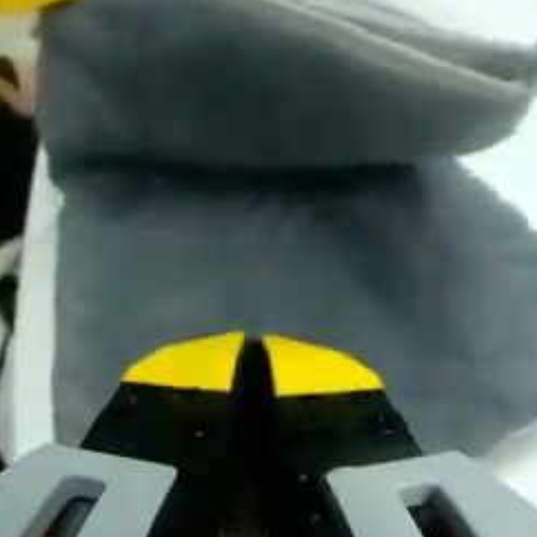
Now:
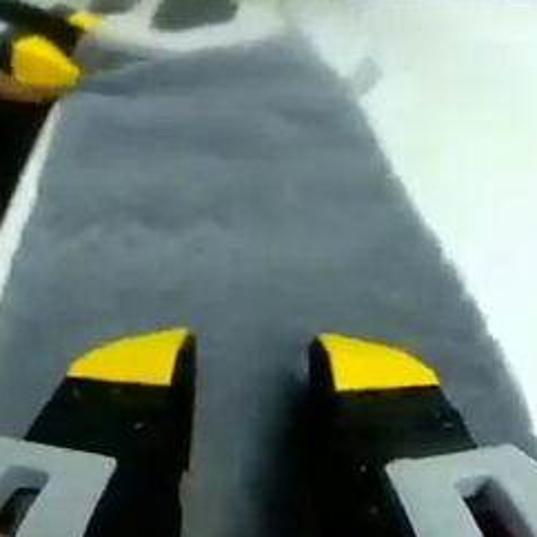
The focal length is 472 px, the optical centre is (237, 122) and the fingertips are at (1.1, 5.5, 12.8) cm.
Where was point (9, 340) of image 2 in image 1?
[70, 341]
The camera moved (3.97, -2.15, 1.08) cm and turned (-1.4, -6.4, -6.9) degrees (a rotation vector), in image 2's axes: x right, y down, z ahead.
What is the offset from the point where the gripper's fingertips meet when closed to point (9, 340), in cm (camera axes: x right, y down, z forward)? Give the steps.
Match in image 1: (70, 341)
Lens distortion: too large to triangulate
Depth ≈ 14.8 cm
Right of the camera ≈ -8.5 cm
Down from the camera ≈ 8.2 cm
Offset = (right, down, depth) − fingertips = (-8.5, 8.2, 14.8) − (1.1, 5.5, 12.8) = (-9.6, 2.7, 2.0) cm
Between the fingers? no
